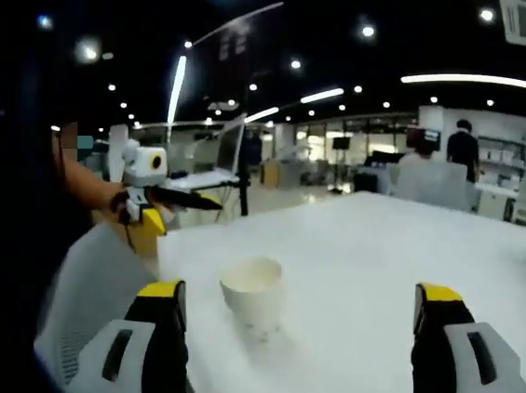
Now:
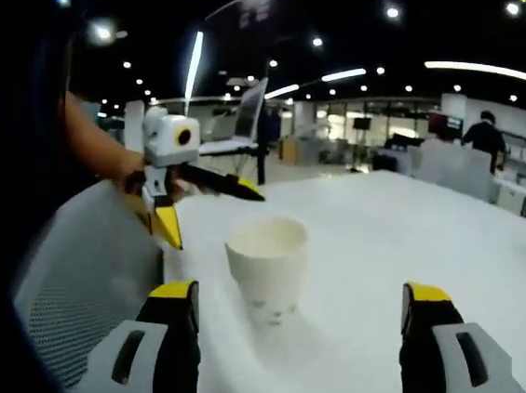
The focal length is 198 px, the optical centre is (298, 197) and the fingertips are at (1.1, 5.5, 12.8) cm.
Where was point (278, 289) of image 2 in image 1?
[263, 314]
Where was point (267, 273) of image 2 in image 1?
[254, 303]
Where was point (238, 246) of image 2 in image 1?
[230, 283]
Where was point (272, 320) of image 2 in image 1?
[260, 337]
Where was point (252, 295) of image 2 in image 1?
[242, 319]
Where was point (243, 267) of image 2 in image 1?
[234, 299]
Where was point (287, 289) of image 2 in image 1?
[271, 314]
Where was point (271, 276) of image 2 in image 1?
[256, 305]
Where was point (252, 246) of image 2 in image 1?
[240, 282]
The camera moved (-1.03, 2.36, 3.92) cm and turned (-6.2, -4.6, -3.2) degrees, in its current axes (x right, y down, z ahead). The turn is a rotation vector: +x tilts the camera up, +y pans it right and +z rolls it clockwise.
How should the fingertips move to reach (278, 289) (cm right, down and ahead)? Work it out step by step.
Match in image 1: (263, 314)
Lens distortion: too large to triangulate
Estimated depth ≈ 15.1 cm
Right of the camera ≈ -1.6 cm
Down from the camera ≈ 7.7 cm
From the fingertips = (right, down, depth) − fingertips = (-1.6, 7.7, 15.1) − (1.1, 5.5, 12.8) = (-2.7, 2.2, 2.3) cm
Between the fingers? no
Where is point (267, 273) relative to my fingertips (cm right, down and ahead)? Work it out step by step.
Match in image 1: (254, 303)
Lens distortion: too large to triangulate
Estimated depth ≈ 14.1 cm
Right of the camera ≈ -2.4 cm
Down from the camera ≈ 5.8 cm
From the fingertips = (right, down, depth) − fingertips = (-2.4, 5.8, 14.1) − (1.1, 5.5, 12.8) = (-3.5, 0.3, 1.3) cm
Between the fingers? maybe
